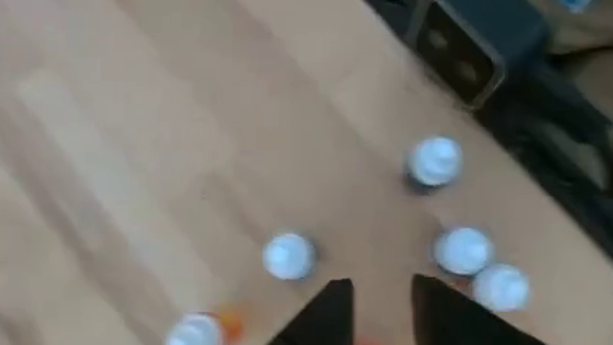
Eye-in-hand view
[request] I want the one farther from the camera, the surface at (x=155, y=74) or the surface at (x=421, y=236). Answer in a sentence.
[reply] My answer is the surface at (x=155, y=74).
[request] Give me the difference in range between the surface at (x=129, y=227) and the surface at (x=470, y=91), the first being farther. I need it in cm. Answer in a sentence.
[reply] That's about 3.0 cm.
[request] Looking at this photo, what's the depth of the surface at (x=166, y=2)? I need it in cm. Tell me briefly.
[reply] Roughly 24.3 cm from the viewpoint.
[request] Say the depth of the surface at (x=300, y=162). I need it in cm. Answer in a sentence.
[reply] The surface at (x=300, y=162) sits about 21.8 cm away.
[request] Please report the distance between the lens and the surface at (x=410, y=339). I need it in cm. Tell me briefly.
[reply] Looks like 19.6 cm.
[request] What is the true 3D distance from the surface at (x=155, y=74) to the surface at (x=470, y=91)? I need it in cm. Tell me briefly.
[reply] Roughly 14.9 cm in a straight line.
